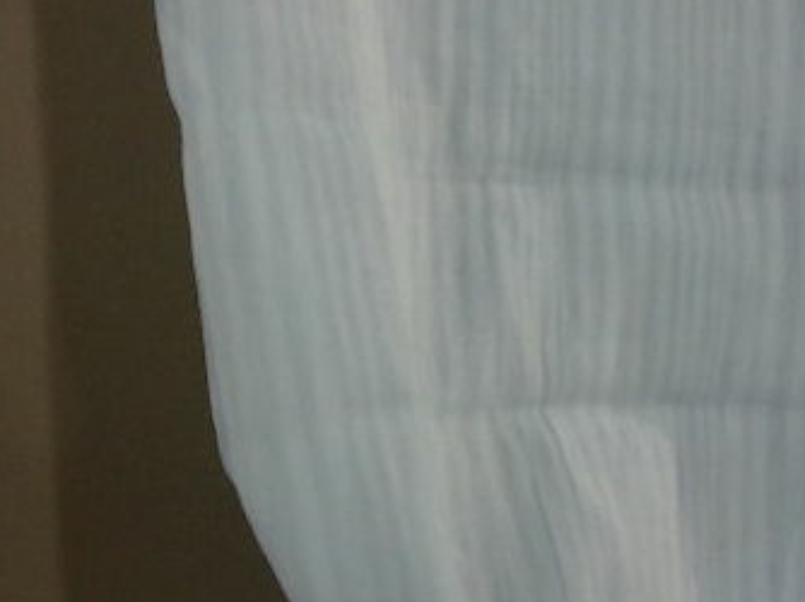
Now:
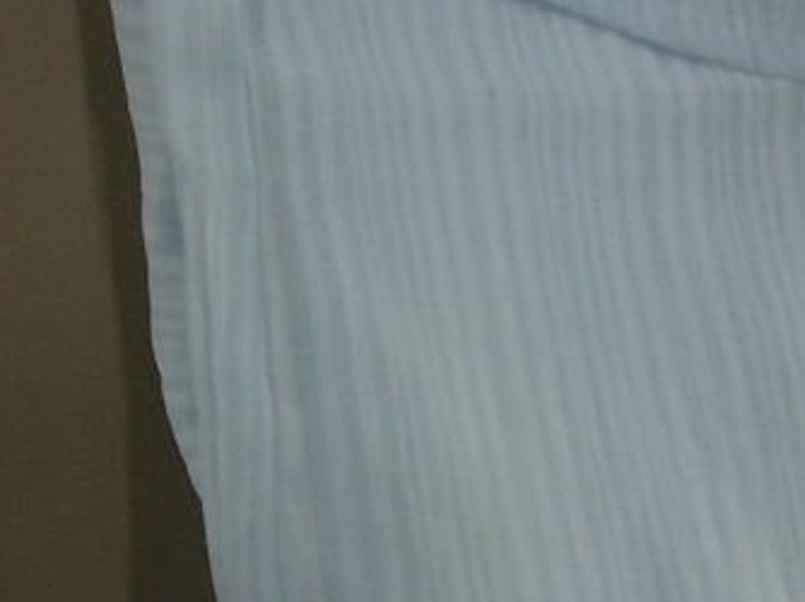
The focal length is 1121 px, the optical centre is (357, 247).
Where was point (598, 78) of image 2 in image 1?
out of view
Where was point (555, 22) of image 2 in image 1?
out of view
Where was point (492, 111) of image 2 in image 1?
out of view
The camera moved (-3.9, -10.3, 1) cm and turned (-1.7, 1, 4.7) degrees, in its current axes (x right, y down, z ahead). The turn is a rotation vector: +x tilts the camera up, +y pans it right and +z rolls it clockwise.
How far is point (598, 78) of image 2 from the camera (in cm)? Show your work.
Same point in image 1: out of view, so can't triangulate
Estimated depth ~ 20.3 cm
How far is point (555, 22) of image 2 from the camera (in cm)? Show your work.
Same point in image 1: out of view, so can't triangulate
Estimated depth ~ 20.3 cm
